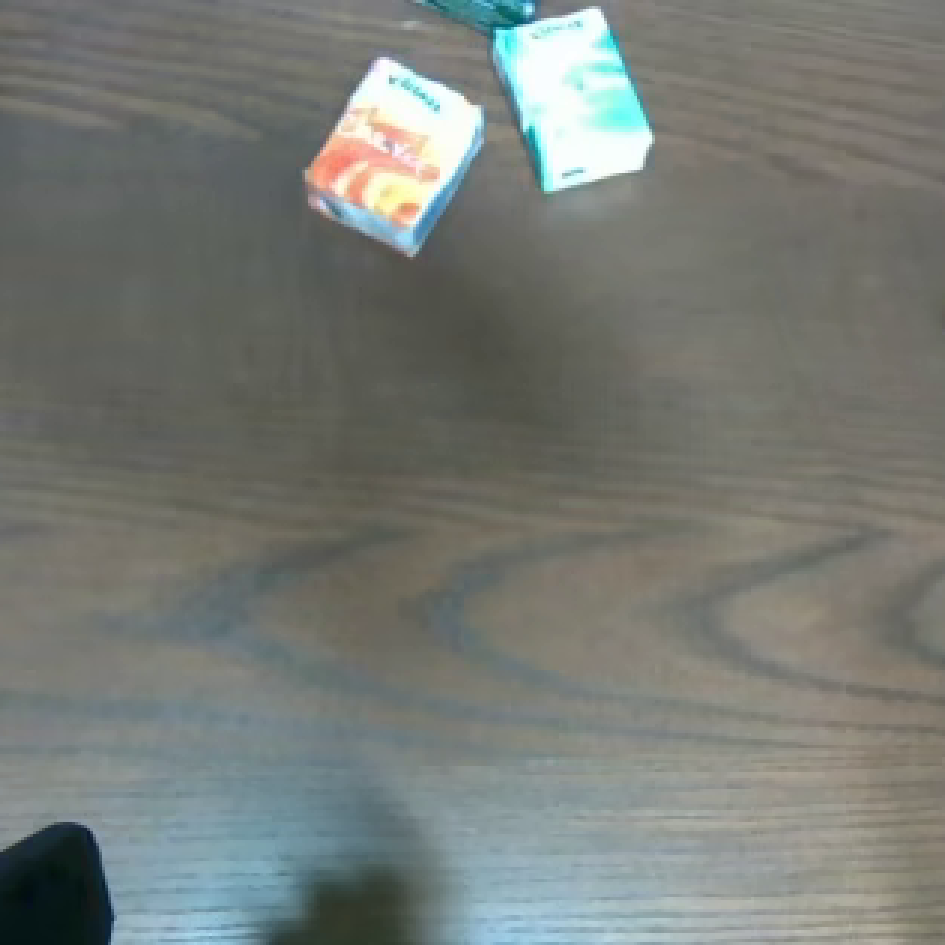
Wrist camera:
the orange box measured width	55 millimeters
